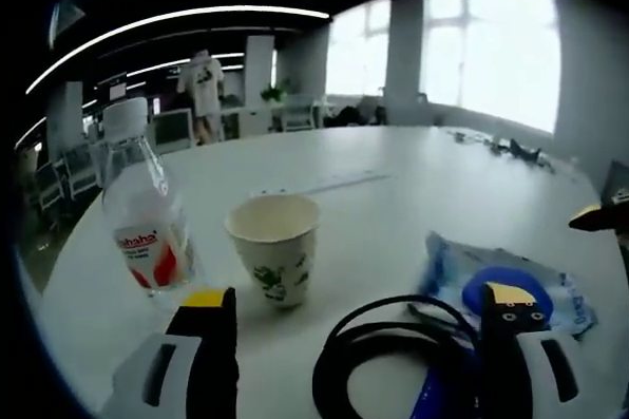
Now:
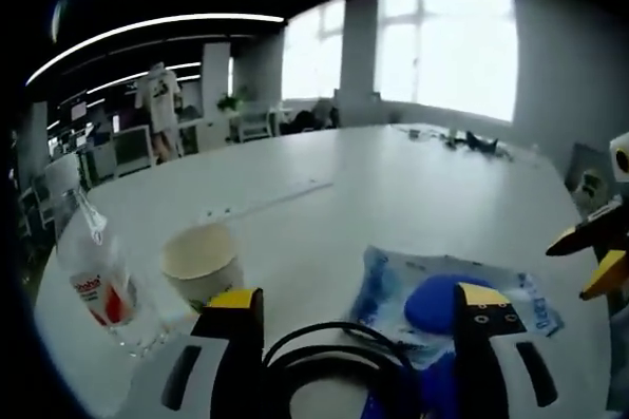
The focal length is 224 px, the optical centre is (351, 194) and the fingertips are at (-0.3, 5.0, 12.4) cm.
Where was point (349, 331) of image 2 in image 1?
[414, 308]
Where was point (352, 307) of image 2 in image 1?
[419, 286]
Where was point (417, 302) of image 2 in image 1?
[473, 288]
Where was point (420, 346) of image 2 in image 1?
[476, 329]
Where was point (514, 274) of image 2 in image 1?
[556, 273]
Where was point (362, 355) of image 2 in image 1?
[423, 332]
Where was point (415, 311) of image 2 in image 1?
[472, 297]
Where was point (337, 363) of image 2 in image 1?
[397, 340]
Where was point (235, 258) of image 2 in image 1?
[315, 227]
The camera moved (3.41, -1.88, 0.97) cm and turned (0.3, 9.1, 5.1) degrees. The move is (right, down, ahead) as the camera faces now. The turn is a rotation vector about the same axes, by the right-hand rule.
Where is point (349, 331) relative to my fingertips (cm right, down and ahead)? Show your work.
Same point in image 1: (414, 308)
Lens distortion: too large to triangulate
Depth: about 15.8 cm
Right of the camera: about -0.2 cm
Down from the camera: about 11.2 cm
From the fingertips = (right, down, depth) - fingertips = (-0.2, 11.2, 15.8) - (-0.3, 5.0, 12.4) = (0.1, 6.2, 3.4) cm
If I closed now, would that point be between the fingertips? no
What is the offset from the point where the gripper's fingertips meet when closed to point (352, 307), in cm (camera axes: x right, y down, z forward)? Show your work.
Same point in image 1: (419, 286)
Lens distortion: too large to triangulate
Depth: about 17.1 cm
Right of the camera: about 0.1 cm
Down from the camera: about 9.5 cm
From the fingertips = (right, down, depth) - fingertips = (0.1, 9.5, 17.1) - (-0.3, 5.0, 12.4) = (0.4, 4.5, 4.7) cm
If I closed now, would that point be between the fingertips? no
